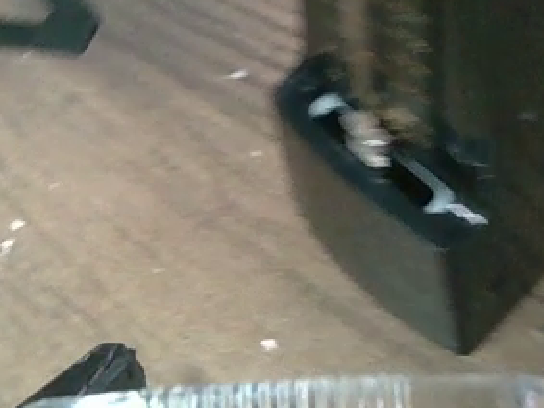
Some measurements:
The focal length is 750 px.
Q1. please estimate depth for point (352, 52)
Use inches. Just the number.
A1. 7.5

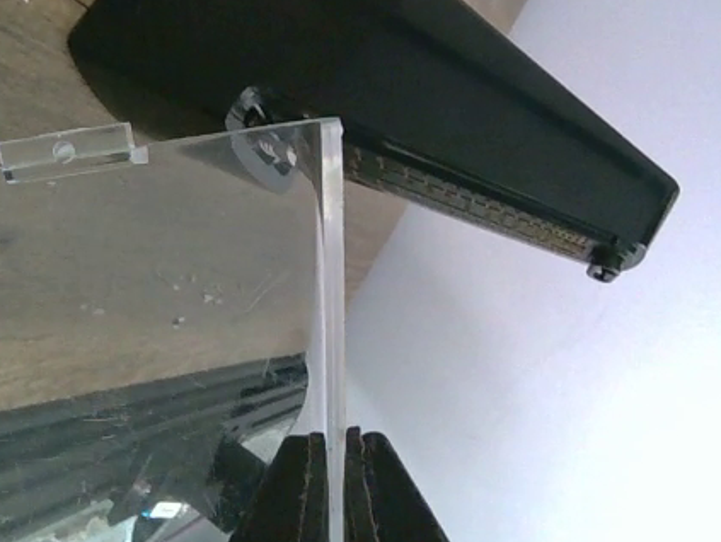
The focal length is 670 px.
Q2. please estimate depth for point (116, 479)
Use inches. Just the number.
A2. 9.0

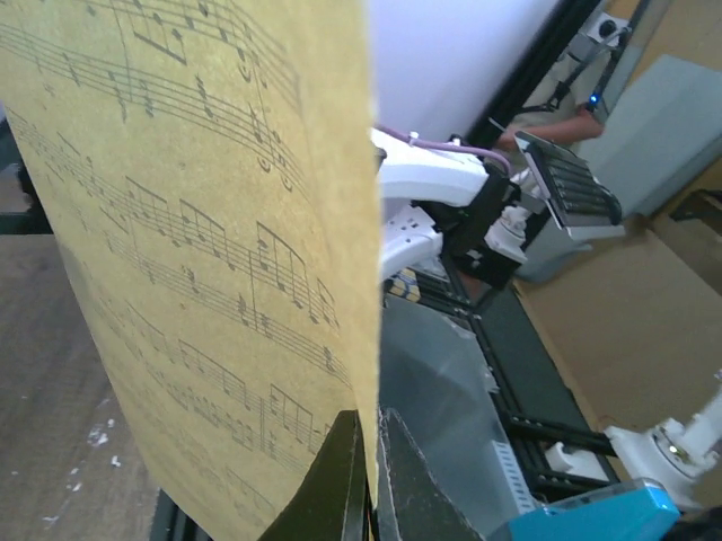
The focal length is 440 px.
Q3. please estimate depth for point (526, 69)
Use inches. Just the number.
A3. 29.9

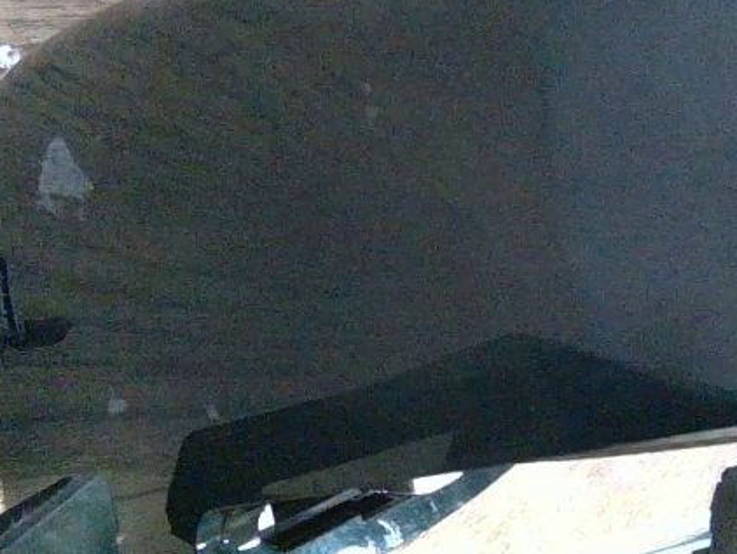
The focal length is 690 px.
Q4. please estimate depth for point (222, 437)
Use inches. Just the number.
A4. 3.6

